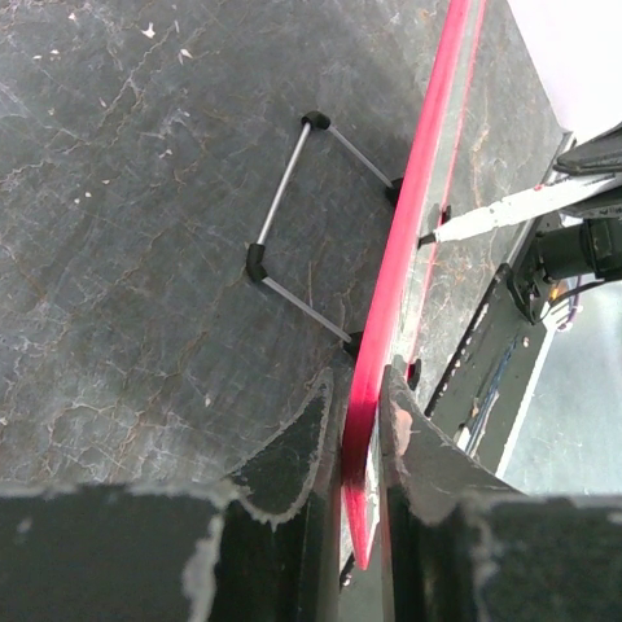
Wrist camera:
Q1. my fingertips and the board at [398, 262]: how far apart? Measure in metres.
A1. The straight-line distance between the gripper tips and the board at [398, 262] is 0.037 meters.

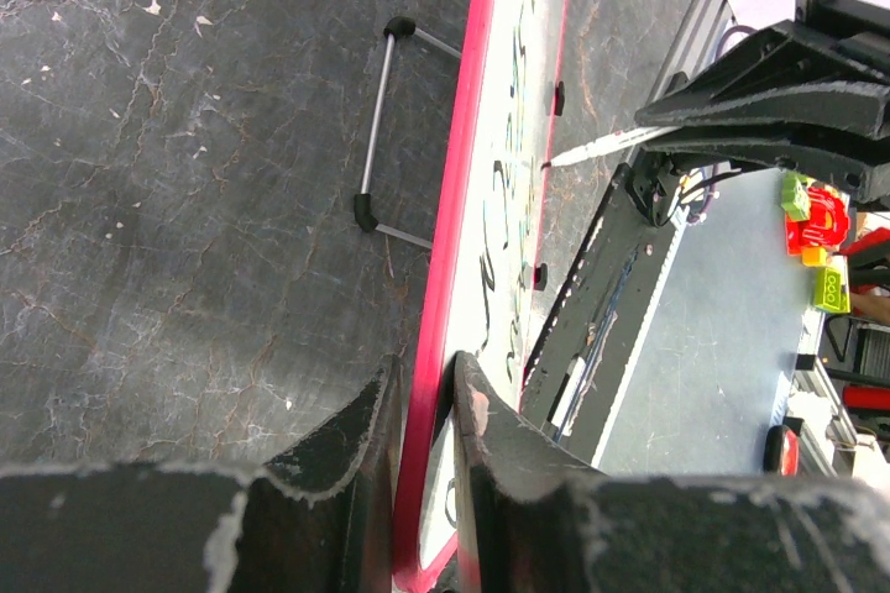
Q2. my fingertips and the marker: how far apart? Measure in metres.
A2. The straight-line distance between the gripper tips and the marker is 0.229 meters.

